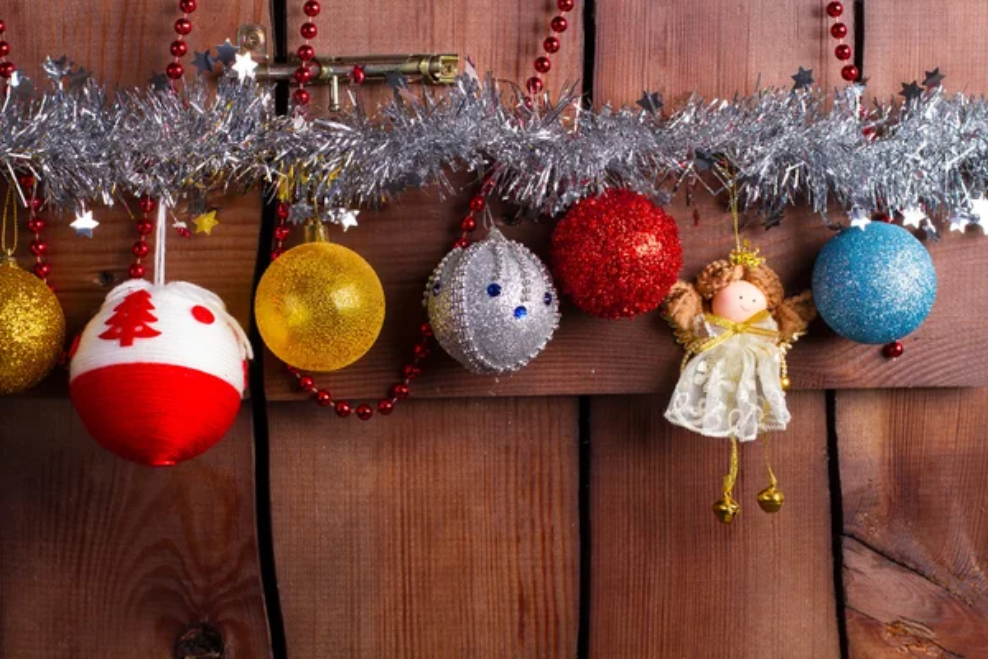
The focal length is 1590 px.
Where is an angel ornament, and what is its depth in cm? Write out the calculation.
Pixel: (735, 358)
Edge pixels: (728, 523), (735, 249)
Size in the image = sqrt((735 - 728)^2 + (523 - 249)^2) = 274 px
Actual size ≈ 13.4 cm
Depth = focal length * actual size / size in the image = 1590 * 13.4 / 274 = 77.8 cm
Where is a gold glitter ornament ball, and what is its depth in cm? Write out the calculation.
Pixel: (320, 307)
Edge pixels: (260, 333), (379, 280)
Size in the image = sqrt((379 - 260)^2 + (333 - 280)^2) = 130 px
Actual size ≈ 6.0 cm
Depth = focal length * actual size / size in the image = 1590 * 6.0 / 130 = 73.4 cm
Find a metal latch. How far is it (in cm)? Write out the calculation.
Pixel: (348, 65)
Edge pixels: (241, 46), (455, 74)
Size in the image = sqrt((455 - 241)^2 + (74 - 46)^2) = 216 px
Actual size ≈ 10.5 cm
Depth = focal length * actual size / size in the image = 1590 * 10.5 / 216 = 77.3 cm
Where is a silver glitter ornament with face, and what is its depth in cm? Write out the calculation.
Pixel: (493, 305)
Edge pixels: (471, 246), (514, 369)
Size in the image = sqrt((514 - 471)^2 + (369 - 246)^2) = 130 px
Actual size ≈ 6.1 cm
Depth = focal length * actual size / size in the image = 1590 * 6.1 / 130 = 74.6 cm
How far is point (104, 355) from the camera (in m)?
0.71
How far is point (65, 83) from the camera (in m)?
0.78
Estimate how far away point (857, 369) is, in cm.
80.3
